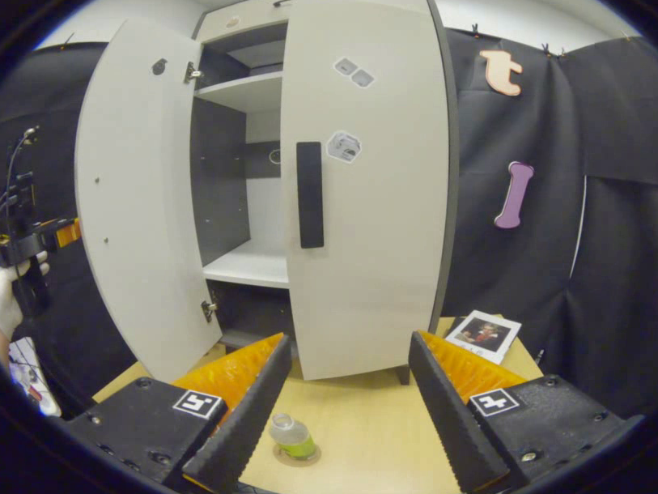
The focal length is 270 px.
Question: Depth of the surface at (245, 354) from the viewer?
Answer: The camera is 4.7 in from the surface at (245, 354).

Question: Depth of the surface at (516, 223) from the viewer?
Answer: The camera is 32.2 in from the surface at (516, 223).

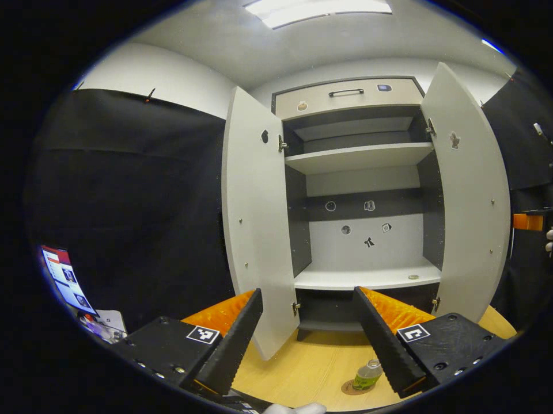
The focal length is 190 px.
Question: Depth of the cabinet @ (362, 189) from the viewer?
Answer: The camera is 26.3 in from the cabinet @ (362, 189).

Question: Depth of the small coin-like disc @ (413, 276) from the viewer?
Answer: The camera is 15.7 in from the small coin-like disc @ (413, 276).

